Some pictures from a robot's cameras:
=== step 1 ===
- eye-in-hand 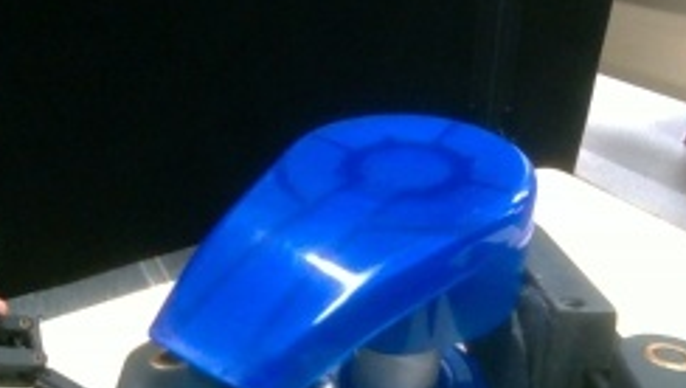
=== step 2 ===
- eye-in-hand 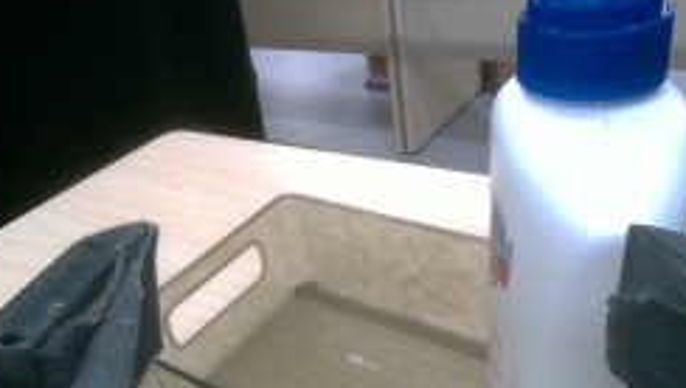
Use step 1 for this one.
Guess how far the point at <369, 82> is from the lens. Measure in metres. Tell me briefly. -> Maybe 1.44 m.
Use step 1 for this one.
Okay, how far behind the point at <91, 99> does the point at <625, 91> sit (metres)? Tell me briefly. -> Close to 1.53 m.
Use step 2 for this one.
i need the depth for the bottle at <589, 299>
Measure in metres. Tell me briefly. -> Roughly 0.14 m.
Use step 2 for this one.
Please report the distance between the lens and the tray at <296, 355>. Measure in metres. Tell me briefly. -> 0.39 m.
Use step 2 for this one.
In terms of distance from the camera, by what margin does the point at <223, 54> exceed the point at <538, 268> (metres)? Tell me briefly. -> 1.34 m, approximately.
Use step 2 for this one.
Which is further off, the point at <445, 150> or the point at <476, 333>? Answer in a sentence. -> The point at <445, 150> is further.
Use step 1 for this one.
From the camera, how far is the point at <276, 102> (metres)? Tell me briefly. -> Somewhere near 1.35 m.
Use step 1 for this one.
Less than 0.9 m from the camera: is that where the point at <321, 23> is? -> Nope.
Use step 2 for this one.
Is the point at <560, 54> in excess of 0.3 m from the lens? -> Nope.
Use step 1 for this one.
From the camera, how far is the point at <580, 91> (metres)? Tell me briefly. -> Looks like 1.37 m.
